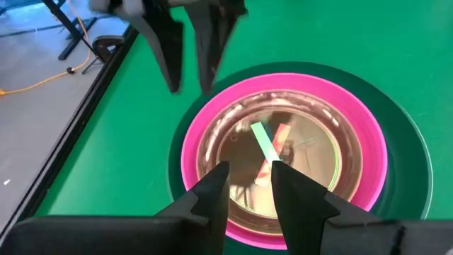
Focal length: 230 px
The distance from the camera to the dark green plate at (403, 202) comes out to 188 mm.
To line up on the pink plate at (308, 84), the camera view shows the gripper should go up.
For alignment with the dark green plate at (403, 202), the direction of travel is right.
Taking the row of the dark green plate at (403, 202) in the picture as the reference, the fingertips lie above it.
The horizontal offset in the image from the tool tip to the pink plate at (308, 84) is 82 mm to the right.
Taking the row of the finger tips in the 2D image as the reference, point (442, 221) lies below it.
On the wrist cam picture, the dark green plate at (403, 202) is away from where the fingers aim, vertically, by 66 mm down.
